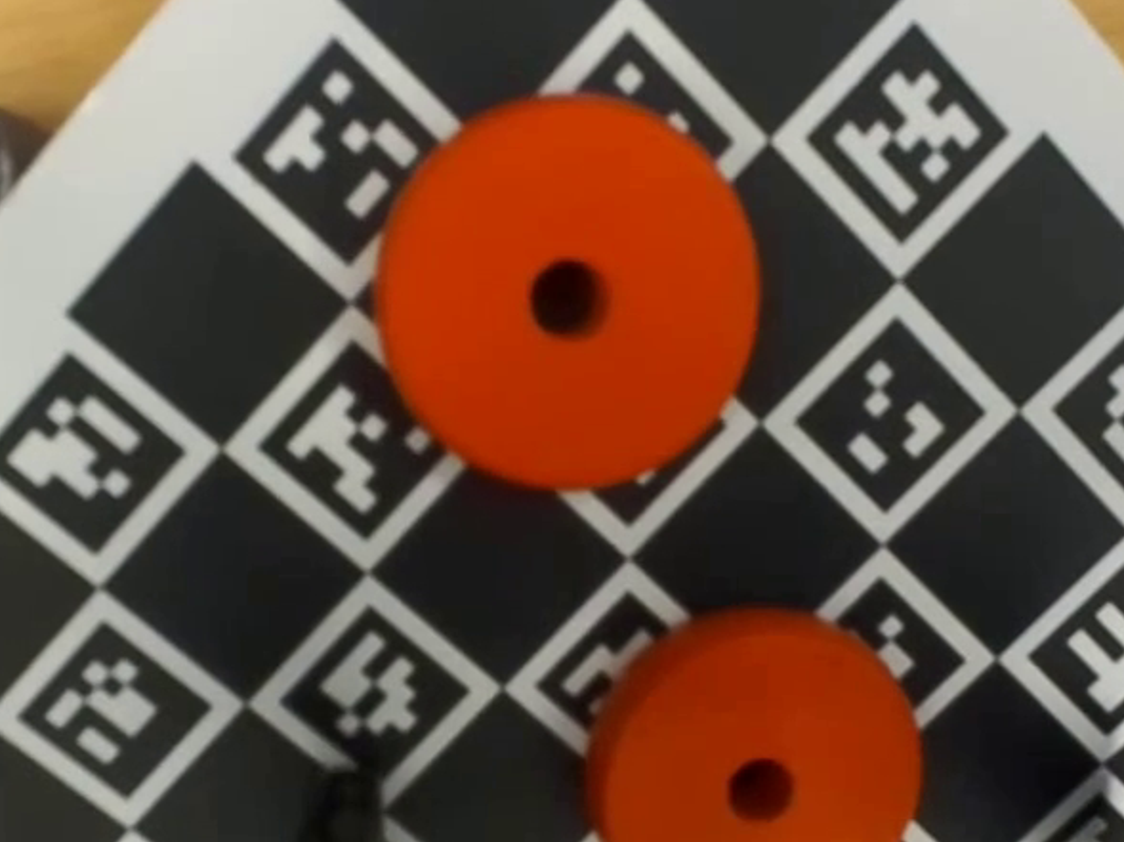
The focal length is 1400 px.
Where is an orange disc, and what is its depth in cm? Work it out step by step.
Position in the image: (563, 289)
Edges: (567, 98), (567, 487)
Size in pixels = 487 − 98 = 389 px
Actual size ≈ 3.6 cm
Distance = focal length × actual size / size in pixels = 1400 × 3.6 / 389 = 13.0 cm
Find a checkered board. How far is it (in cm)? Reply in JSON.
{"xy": [123, 575], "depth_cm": 14.7}
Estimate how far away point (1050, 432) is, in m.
0.15
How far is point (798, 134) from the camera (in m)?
0.14
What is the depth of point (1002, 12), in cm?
13.7
